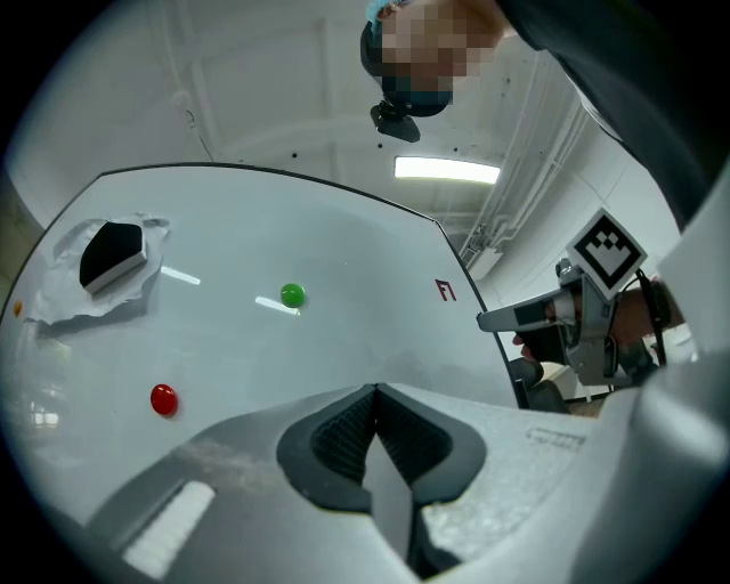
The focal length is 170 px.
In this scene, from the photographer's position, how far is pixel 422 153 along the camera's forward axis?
74.50 inches

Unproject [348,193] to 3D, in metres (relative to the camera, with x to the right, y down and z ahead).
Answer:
(-0.058, -0.282, 0.435)

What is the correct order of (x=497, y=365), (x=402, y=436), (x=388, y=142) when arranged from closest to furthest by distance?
(x=402, y=436)
(x=497, y=365)
(x=388, y=142)

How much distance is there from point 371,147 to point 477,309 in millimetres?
2403

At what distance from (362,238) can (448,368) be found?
0.957 ft

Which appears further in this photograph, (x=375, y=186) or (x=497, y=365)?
(x=375, y=186)

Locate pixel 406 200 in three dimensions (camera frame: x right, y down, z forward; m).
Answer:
(0.587, -1.492, 2.475)

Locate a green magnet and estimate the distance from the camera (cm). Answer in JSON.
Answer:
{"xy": [293, 295], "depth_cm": 20.4}

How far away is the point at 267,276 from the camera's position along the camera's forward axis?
21.3 cm

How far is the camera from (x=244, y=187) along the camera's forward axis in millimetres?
287

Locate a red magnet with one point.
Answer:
[163, 398]

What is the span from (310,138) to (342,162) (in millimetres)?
509

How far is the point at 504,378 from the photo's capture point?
0.307m

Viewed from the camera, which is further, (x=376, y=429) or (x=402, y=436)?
(x=376, y=429)

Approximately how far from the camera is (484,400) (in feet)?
0.820

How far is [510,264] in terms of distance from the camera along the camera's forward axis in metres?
2.783

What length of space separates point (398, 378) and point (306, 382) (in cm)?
11.7

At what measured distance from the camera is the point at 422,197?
2448 mm

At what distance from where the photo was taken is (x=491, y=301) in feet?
10.875
